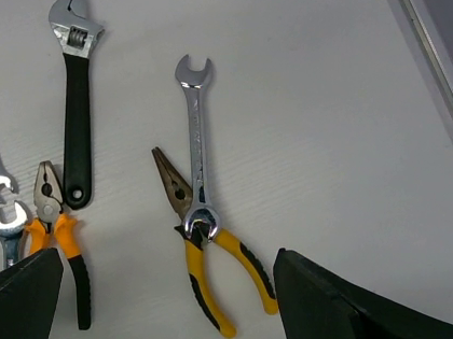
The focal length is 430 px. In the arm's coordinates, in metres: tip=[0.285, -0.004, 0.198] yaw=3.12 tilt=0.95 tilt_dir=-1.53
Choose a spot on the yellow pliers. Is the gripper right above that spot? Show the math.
Yellow pliers: at (196, 267)
Going straight down, the gripper lands at: (191, 247)
Error right in the image ≈ 0.003 m
Error up in the image ≈ -0.015 m
Image right, in the arm's axes = (cos(yaw), sin(yaw)) = (cos(3.12), sin(3.12)) = (-1.000, 0.022)
Image up, in the arm's axes = (-sin(yaw), cos(yaw)) = (-0.022, -1.000)
Move = error right × image right + error up × image up = 0.003 × (-1.000, 0.022) + (-0.015) × (-0.022, -1.000) = (-0.003, 0.015) m
New position = tip + move = (0.285, -0.004) + (-0.003, 0.015) = (0.282, 0.011) m
Distance to move = √((-0.003)² + 0.015²) = 0.015 m
Lined up (within 0.02 m)? 0.015 < 0.02, so yes
